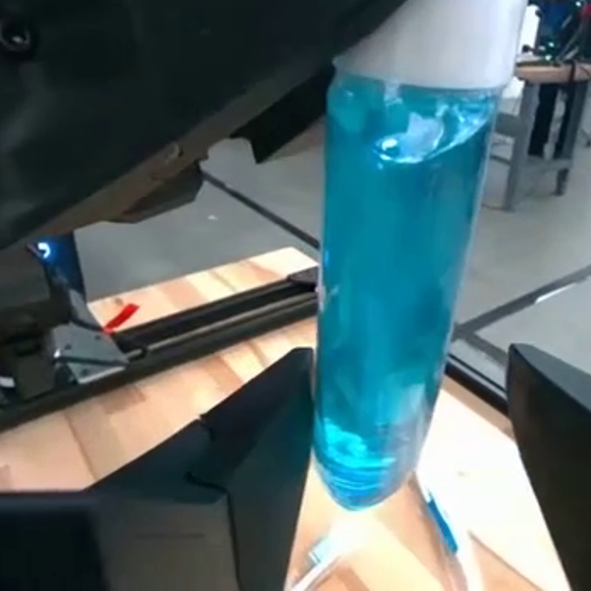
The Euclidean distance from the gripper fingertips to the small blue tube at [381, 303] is 4.1 centimetres.
